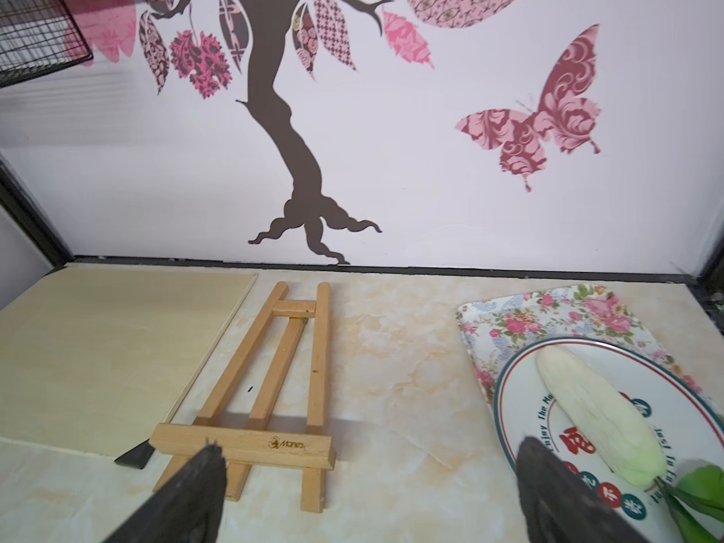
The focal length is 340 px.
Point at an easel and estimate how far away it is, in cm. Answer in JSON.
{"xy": [251, 447], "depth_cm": 32.9}
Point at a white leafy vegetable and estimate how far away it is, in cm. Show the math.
Pixel: (608, 420)
Edge pixels: (579, 430), (622, 396)
Apparent span = √((622 − 579)² + (430 − 396)²) = 55 px
True span ≈ 4.9 cm
Depth = focal length × true span / apparent span = 340 × 4.9 / 55 = 30.3 cm
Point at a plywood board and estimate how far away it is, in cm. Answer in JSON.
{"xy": [81, 367], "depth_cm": 49.0}
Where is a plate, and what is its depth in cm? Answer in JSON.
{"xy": [528, 413], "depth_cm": 35.6}
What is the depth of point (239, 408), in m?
0.415
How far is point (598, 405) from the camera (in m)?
0.313
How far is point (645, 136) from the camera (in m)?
0.433
